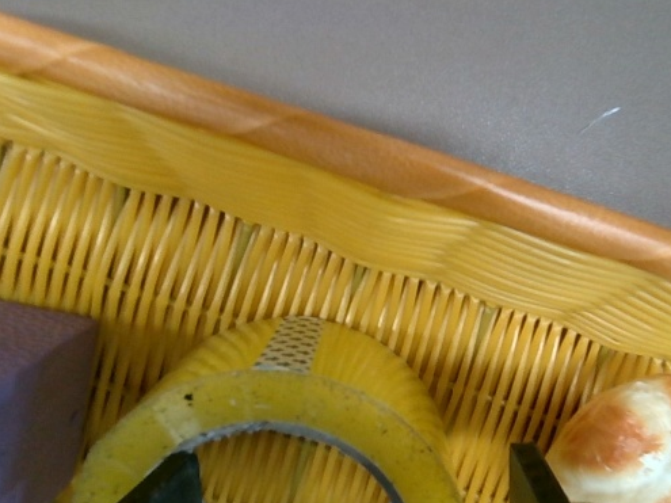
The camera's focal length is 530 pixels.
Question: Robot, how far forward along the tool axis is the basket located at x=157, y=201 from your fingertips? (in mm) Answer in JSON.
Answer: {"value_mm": 23}

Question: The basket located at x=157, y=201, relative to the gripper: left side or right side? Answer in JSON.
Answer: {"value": "left"}

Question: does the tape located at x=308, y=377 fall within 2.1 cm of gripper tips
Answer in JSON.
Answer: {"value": false}

